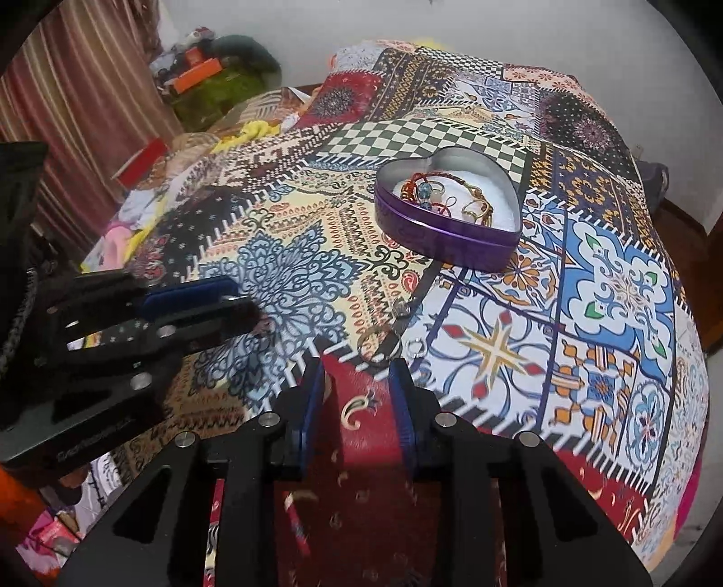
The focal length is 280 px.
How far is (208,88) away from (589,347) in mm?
1749

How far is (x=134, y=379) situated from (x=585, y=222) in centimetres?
31.0

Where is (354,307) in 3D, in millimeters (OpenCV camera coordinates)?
(2, 5, 154)

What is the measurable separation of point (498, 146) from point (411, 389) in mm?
267

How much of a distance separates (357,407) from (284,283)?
0.293 ft

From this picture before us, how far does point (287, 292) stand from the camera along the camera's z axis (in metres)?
0.165

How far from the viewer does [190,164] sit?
714mm

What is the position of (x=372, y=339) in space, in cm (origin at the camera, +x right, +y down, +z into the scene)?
(1.0, 2.1, 14.1)

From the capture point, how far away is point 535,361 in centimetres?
11.9

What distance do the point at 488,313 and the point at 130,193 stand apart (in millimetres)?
1054

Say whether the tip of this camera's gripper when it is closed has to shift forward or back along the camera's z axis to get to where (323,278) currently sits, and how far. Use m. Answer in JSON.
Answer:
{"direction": "forward", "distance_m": 0.036}

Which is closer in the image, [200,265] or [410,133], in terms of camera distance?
[200,265]

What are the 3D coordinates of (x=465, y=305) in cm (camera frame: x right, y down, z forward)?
(6.2, 0.4, 14.5)

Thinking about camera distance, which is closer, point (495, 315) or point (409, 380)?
point (409, 380)

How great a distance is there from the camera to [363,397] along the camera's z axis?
0.405 feet

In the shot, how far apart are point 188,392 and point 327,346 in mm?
96

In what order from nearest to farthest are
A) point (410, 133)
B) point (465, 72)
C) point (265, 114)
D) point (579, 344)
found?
1. point (579, 344)
2. point (410, 133)
3. point (465, 72)
4. point (265, 114)

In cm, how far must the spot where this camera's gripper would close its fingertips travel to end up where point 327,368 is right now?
1.5

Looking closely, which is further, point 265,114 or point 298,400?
point 265,114

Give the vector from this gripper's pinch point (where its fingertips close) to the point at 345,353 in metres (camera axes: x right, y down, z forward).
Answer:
(-0.004, -0.009, 0.010)

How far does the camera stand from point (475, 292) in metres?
0.150

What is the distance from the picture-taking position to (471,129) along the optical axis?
245 millimetres

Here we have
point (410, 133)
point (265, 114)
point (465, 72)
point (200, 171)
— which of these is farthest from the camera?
point (265, 114)

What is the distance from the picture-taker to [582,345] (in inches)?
4.63

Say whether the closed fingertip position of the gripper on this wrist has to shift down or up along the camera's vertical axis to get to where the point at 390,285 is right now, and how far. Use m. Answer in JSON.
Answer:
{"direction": "up", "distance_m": 0.044}

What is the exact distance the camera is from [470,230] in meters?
0.142

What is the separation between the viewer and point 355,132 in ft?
0.885
